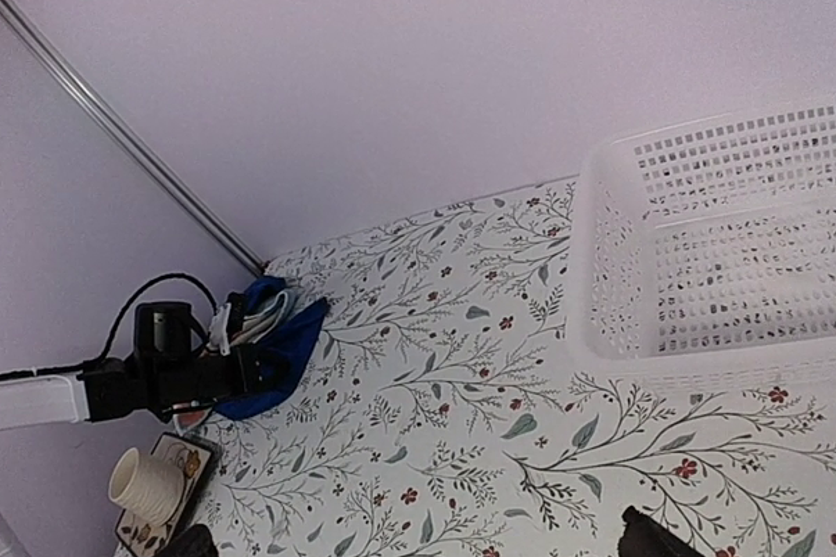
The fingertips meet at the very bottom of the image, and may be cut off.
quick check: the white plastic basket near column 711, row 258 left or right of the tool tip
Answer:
right
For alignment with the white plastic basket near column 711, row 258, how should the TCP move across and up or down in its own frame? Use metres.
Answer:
0.275 right and 0.028 down
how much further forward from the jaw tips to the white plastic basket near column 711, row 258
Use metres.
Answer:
0.297
